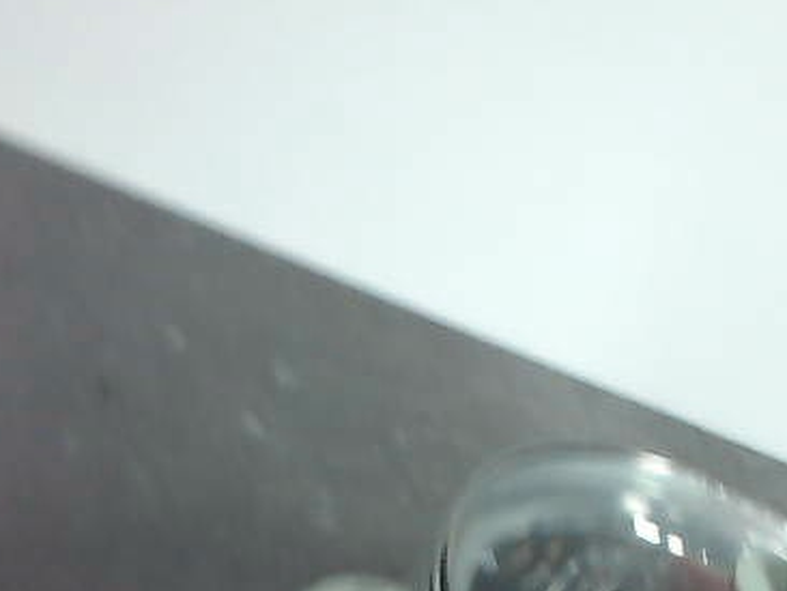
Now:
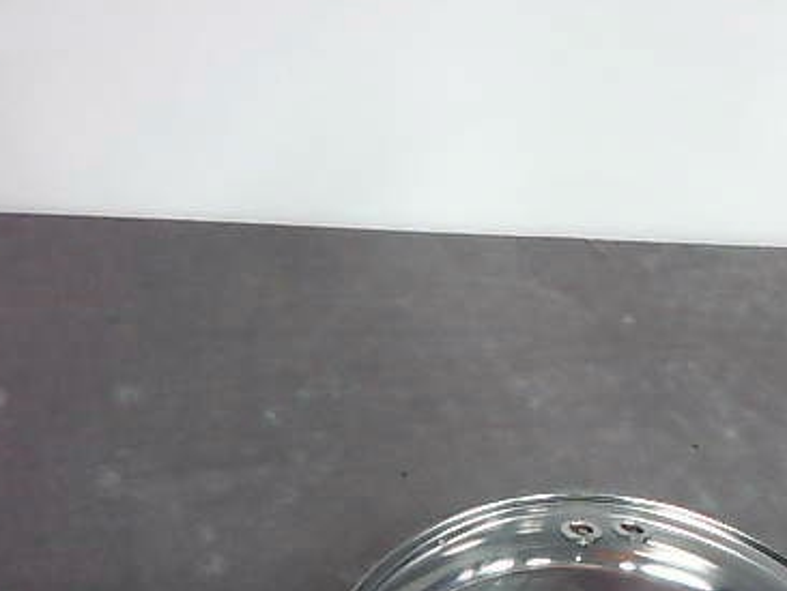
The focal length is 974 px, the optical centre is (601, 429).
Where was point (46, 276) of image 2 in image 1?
[240, 279]
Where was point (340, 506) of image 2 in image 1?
[443, 523]
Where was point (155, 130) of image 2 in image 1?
[372, 201]
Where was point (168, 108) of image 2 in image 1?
[390, 187]
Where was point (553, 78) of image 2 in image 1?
[712, 268]
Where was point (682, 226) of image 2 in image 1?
[785, 444]
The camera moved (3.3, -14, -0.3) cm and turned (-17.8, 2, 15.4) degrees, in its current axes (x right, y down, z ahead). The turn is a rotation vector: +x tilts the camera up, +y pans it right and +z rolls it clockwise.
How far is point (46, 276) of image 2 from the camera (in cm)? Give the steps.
In image 1: (240, 279)
Lens distortion: small
Without the rotation = (240, 279) rotated by (17.8, -2, -15.4) degrees = (95, 64)
Shift in y = 64 - 276 = -212 px
Pixels from centre = 64 - 429 = -365 px
Depth = (focal length × move down - pixels from centre × move ahead) / shift = (974 × (-14) - (-365) × (-0.3)) / (-212) = (-13636 - 109.5) / (-212) = -13745.5 / (-212) = 64.8 cm
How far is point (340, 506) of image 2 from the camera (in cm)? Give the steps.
In image 1: (443, 523)
Lens distortion: small
Without the rotation = (443, 523) rotated by (17.8, -2, -15.4) degrees = (396, 265)
Shift in y = 265 - 506 = -241 px
Pixels from centre = 265 - 429 = -164 px
Depth = (focal length × move down - pixels from centre × move ahead) / shift = (974 × (-14) - (-164) × (-0.3)) / (-241) = (-13636 - 49.2) / (-241) = -13685.2 / (-241) = 56.8 cm
